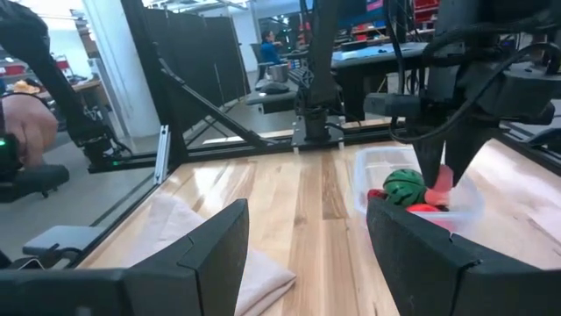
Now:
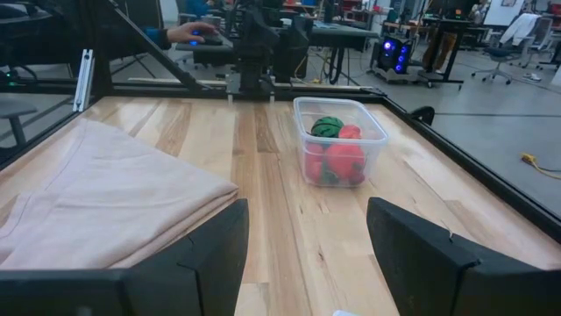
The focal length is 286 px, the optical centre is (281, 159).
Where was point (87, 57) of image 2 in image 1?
[164, 132]
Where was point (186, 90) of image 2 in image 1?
[252, 148]
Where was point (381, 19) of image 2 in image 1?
hidden
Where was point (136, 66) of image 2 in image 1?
[211, 128]
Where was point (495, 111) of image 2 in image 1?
out of view
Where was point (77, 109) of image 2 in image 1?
[157, 182]
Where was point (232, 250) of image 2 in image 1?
on the gripper
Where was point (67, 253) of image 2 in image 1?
out of view
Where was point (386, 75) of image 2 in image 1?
hidden
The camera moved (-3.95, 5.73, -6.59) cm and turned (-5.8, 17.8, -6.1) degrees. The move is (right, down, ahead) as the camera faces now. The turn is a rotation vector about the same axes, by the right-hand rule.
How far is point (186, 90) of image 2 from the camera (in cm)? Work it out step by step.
Match in image 1: (252, 148)
Lens distortion: small
Without the rotation = (252, 148) rotated by (5.8, -17.8, 6.1) degrees = (159, 108)
Disparity in x = 159 − 186 = -27 px
Pixels from centre = 159 − 281 = -122 px
Depth = (focal length × move right − pixels from centre × move ahead) / disparity = (286 × (-3.95) − (-122) × (-6.59)) / (-27) = (-1129.7 − 803.98) / (-27) = -1933.68 / (-27) = 71.6 cm
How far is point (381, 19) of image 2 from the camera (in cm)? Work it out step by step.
Match in image 1: hidden, so can't triangulate
Estimated depth ≈ 511.7 cm
